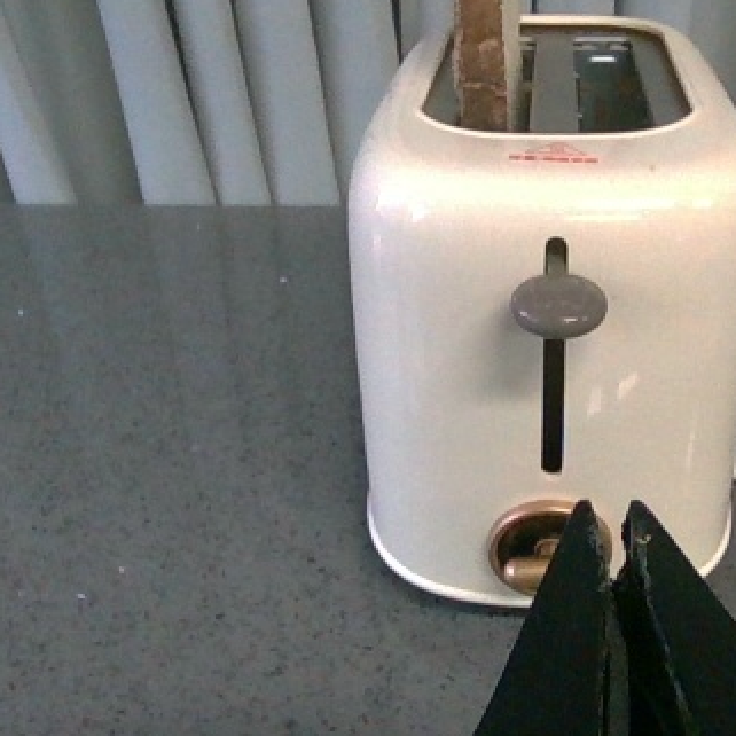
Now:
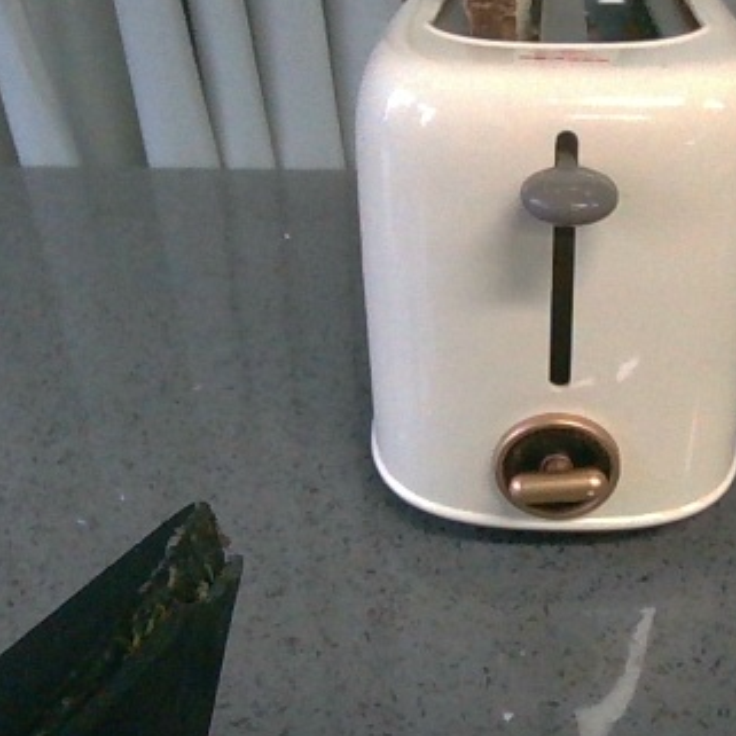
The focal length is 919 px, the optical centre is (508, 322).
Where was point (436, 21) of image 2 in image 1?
[427, 103]
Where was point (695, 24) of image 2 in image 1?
[685, 103]
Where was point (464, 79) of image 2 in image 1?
[454, 180]
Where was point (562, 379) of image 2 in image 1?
[554, 468]
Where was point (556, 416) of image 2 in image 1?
[548, 502]
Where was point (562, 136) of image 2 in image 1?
[552, 241]
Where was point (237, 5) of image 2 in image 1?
[230, 45]
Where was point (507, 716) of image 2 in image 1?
out of view
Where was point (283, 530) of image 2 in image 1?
[281, 604]
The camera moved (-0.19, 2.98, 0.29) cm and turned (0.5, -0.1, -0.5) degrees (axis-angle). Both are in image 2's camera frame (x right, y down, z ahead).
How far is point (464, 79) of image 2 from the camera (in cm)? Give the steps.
In image 1: (454, 180)
Lens distortion: small
Without the rotation = (454, 180) rotated by (-0.5, 0.1, 0.5) degrees = (457, 188)
Disparity in y = 188 - 79 = 109 px
Pixels from centre = 188 - 322 = -134 px
Depth = (focal length * move down - pixels from centre * move ahead) / disparity = (919 * 2.98 - (-134) * 0.29) / 109 = (2738.62 - (-38.86)) / 109 = 2777.48 / 109 = 25.5 cm
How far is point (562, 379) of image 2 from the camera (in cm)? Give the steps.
In image 1: (554, 468)
Lens distortion: small
Without the rotation = (554, 468) rotated by (-0.5, 0.1, 0.5) degrees = (554, 477)
Disparity in y = 477 - 379 = 98 px
Pixels from centre = 477 - 322 = 155 px
Depth = (focal length * move down - pixels from centre * move ahead) / disparity = (919 * 2.98 - 155 * 0.29) / 98 = (2738.62 - 44.95) / 98 = 2693.67 / 98 = 27.5 cm
